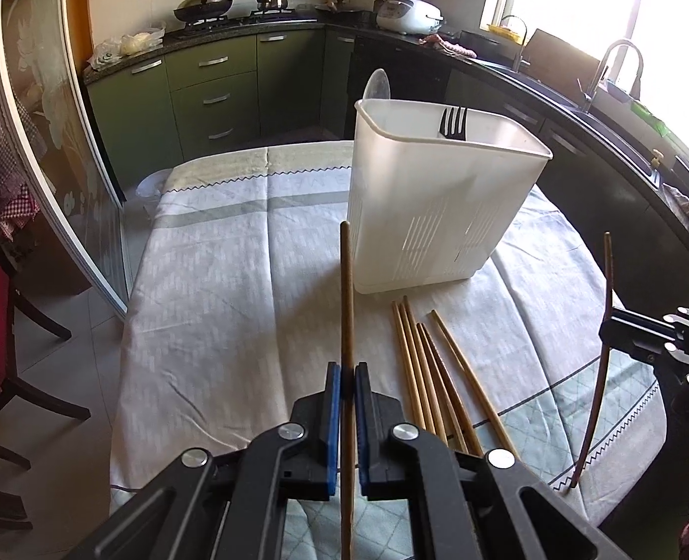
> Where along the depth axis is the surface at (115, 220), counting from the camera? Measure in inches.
45.6
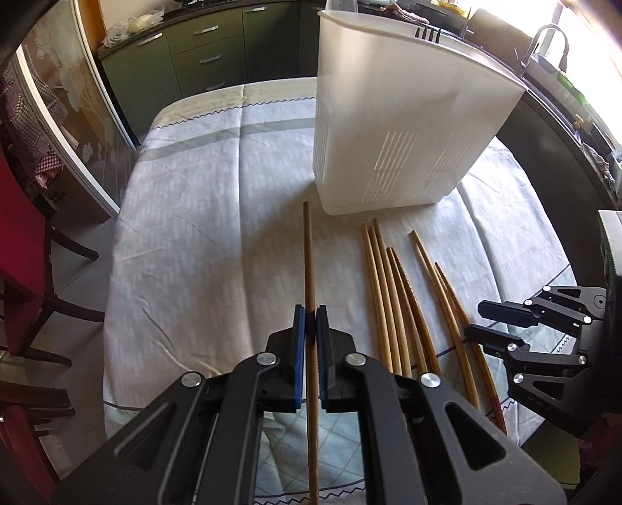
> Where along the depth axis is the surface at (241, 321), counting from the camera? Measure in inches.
6.8
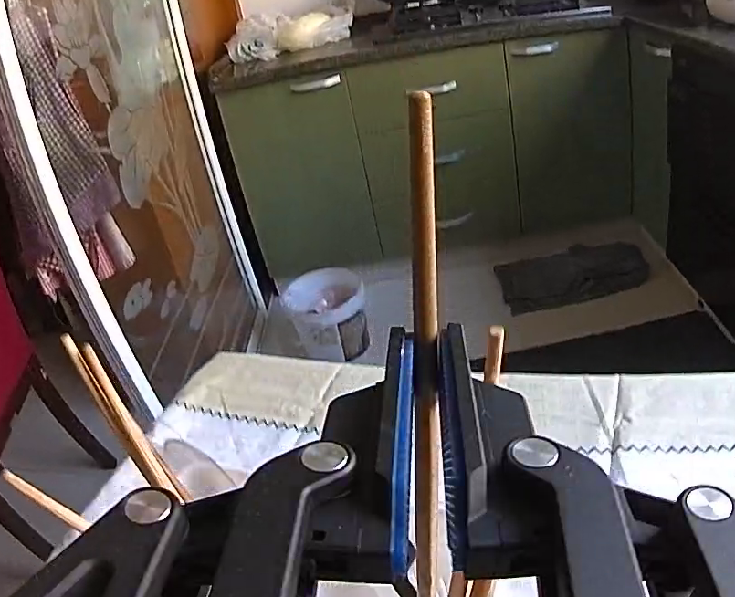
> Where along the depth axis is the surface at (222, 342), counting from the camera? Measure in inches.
59.5
